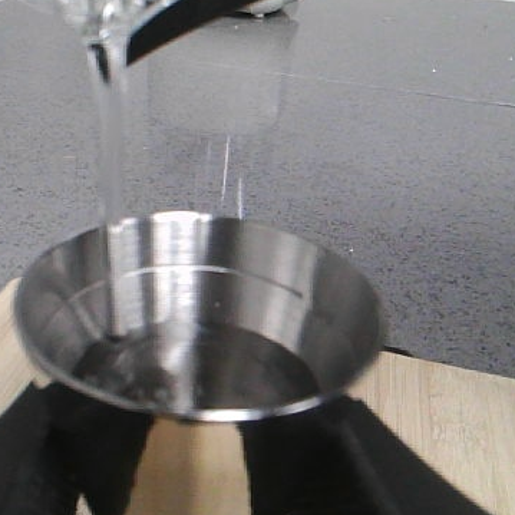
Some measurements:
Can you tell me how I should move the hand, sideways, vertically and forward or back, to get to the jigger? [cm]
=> 0.1 cm right, 1.3 cm up and 0.0 cm back.
